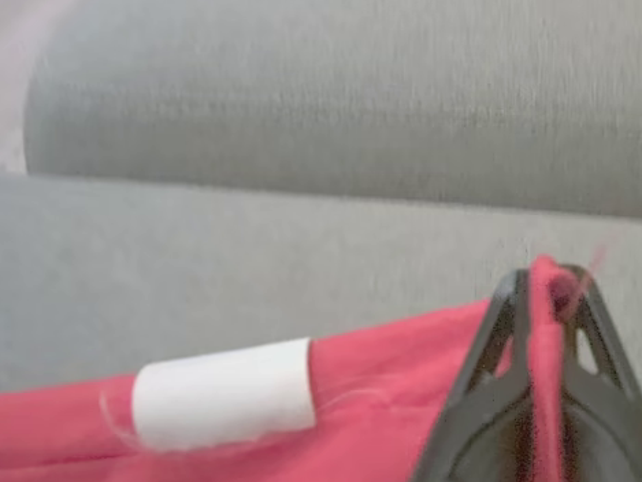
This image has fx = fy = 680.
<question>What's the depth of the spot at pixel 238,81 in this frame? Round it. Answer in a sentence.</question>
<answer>From the viewpoint of this photo, the spot at pixel 238,81 is 0.42 m away.</answer>
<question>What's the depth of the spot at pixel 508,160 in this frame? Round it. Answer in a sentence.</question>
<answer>From the viewpoint of this photo, the spot at pixel 508,160 is 0.37 m away.</answer>
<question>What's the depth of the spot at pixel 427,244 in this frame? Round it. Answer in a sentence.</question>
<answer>From the viewpoint of this photo, the spot at pixel 427,244 is 0.27 m away.</answer>
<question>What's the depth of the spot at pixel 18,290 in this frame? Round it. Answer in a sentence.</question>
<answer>From the viewpoint of this photo, the spot at pixel 18,290 is 0.27 m away.</answer>
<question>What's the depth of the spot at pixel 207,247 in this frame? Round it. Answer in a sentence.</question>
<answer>From the viewpoint of this photo, the spot at pixel 207,247 is 0.28 m away.</answer>
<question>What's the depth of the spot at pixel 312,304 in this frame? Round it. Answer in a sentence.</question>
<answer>From the viewpoint of this photo, the spot at pixel 312,304 is 0.24 m away.</answer>
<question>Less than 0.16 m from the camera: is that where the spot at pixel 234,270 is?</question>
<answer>Nope</answer>
